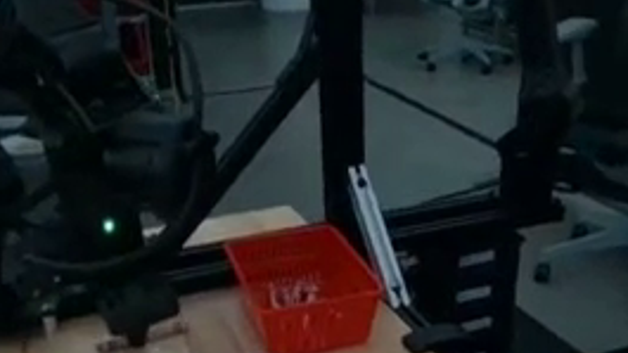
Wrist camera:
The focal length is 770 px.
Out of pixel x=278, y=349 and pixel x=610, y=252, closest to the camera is pixel x=278, y=349.
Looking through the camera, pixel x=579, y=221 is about 2.80 m away.
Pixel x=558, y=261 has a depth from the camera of 2.61 m.
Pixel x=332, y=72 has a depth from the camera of 0.75 m.
